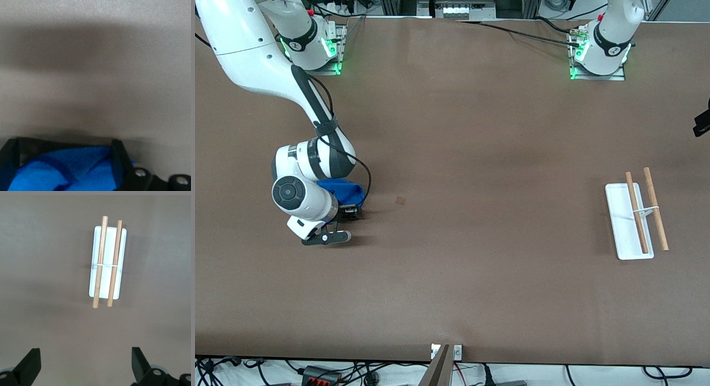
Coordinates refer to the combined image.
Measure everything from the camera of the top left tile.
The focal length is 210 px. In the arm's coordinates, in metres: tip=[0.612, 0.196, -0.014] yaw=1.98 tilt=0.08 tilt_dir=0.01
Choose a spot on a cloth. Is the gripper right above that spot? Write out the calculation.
Cloth: at (74, 181)
Where the gripper would land: (66, 149)
Error right in the picture ≈ 0.007 m
Error up in the picture ≈ -0.016 m
Picture right, in the arm's axes = (cos(yaw), sin(yaw)) = (cos(1.98), sin(1.98)) = (-0.398, 0.917)
Picture up, in the arm's axes = (-sin(yaw), cos(yaw)) = (-0.917, -0.398)
Move = error right · picture right + error up · picture up = 0.007 · (-0.398, 0.917) + (-0.016) · (-0.917, -0.398) = (0.012, 0.013) m
New position = tip + move = (0.612, 0.196) + (0.012, 0.013) = (0.624, 0.209) m
Length of the move = √(0.012² + 0.013²) = 0.018 m
Lined up (within 0.02 m)? 0.018 < 0.02, so yes
